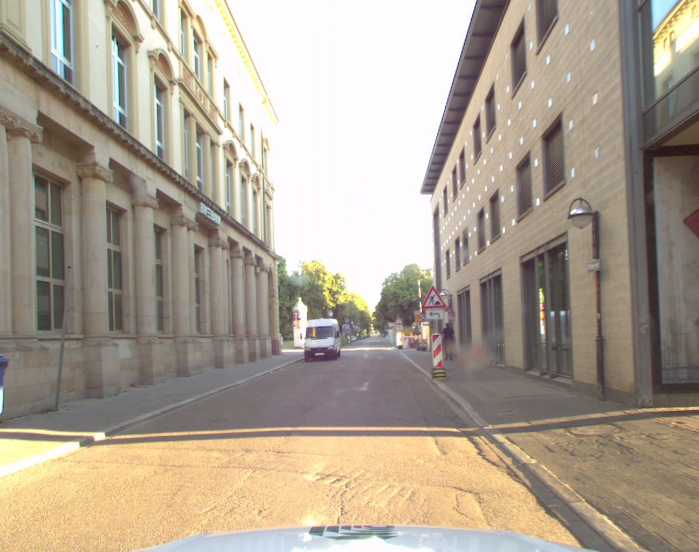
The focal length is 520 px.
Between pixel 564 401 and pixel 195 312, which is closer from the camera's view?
pixel 564 401

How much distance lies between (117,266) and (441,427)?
1203 cm

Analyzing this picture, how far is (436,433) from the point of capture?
7.77 meters

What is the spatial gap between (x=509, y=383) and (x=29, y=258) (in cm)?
1130

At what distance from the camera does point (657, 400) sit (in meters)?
8.34

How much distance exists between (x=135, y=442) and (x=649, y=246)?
882 cm

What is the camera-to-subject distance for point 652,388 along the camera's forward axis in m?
8.38

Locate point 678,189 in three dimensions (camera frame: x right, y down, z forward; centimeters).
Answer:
(538, -136, 873)

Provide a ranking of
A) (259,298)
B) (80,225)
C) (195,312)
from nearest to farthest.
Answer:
(80,225) < (195,312) < (259,298)

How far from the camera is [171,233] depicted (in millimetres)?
19586

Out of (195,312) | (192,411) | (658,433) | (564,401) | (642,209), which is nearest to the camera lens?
(658,433)

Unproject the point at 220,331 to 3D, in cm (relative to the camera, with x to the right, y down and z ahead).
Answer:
(-592, 257, 2370)

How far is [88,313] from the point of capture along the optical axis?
13250 millimetres

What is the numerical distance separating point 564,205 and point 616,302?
10.7 ft

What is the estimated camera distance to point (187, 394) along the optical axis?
1389 cm

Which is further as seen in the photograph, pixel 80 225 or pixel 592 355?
pixel 80 225

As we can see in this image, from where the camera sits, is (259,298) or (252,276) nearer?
(252,276)

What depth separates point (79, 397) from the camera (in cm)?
1256

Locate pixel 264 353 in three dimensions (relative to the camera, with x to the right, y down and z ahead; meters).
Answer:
(-5.36, 4.92, 32.57)

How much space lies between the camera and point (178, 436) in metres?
8.13

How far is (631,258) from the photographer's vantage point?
8.73m

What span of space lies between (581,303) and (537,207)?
3.70 meters

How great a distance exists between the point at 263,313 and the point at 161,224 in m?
14.9
